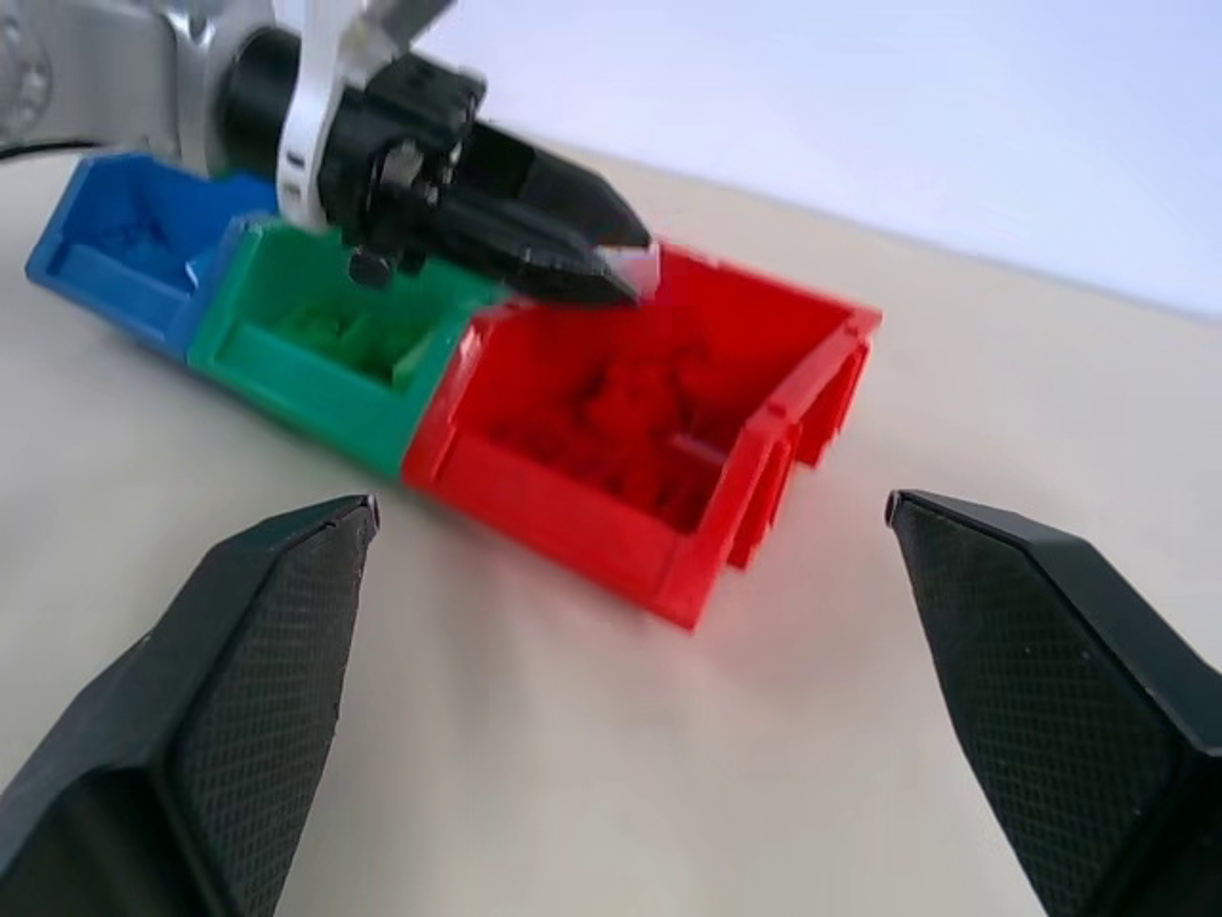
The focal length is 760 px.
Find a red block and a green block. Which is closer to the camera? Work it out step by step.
Red block: pixel (631, 444), depth ≈ 29.8 cm
Green block: pixel (287, 304), depth ≈ 33.7 cm
Depths: 29.8 < 33.7
Closer: red block
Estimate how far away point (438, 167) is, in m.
0.242
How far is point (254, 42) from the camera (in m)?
0.243
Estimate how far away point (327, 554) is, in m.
0.084
